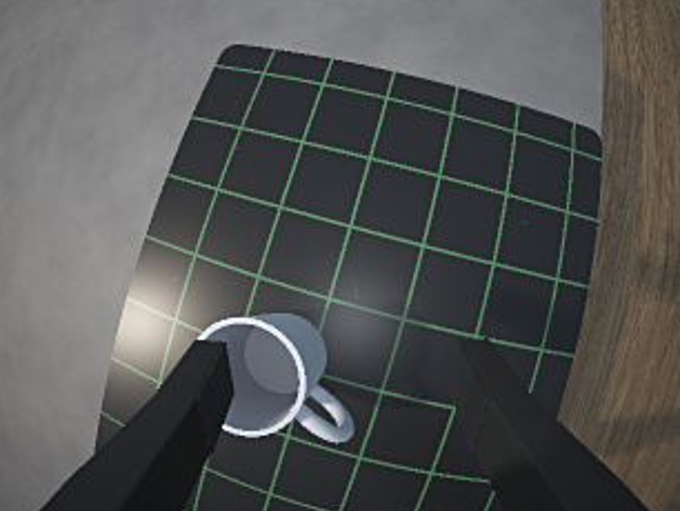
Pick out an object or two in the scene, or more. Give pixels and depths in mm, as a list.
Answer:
- mug [276,376]: 282 mm

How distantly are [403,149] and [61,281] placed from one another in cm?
34.3

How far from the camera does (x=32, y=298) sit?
0.312 m

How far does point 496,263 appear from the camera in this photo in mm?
283

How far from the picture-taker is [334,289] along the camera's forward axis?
0.954 ft

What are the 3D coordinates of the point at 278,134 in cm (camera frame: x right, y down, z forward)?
(-5.1, -10.0, 30.9)

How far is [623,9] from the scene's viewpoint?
1000 mm

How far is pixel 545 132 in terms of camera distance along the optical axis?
29.1cm

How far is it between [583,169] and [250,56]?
32.2 centimetres

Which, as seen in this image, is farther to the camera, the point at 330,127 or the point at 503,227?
the point at 330,127

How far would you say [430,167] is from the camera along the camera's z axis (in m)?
0.296

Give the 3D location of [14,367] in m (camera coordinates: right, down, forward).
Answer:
(-0.347, 0.137, 0.305)

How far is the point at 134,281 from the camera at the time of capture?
30.4 cm

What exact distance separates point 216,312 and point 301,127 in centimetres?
16.6

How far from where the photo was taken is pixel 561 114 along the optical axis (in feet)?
0.960

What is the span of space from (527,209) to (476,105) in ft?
0.326
